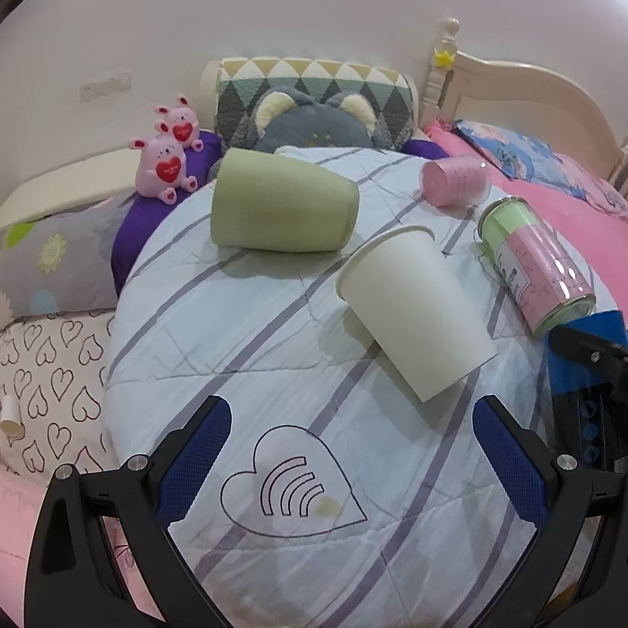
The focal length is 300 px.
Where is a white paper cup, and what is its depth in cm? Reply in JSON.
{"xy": [413, 309], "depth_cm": 15.6}
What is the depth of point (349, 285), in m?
0.17
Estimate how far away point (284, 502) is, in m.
0.13
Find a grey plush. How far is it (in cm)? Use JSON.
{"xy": [315, 119], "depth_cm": 72.9}
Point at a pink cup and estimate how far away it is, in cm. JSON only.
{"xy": [455, 181], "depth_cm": 30.4}
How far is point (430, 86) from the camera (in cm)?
94.2
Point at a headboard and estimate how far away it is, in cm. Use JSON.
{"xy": [529, 87], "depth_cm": 94.6}
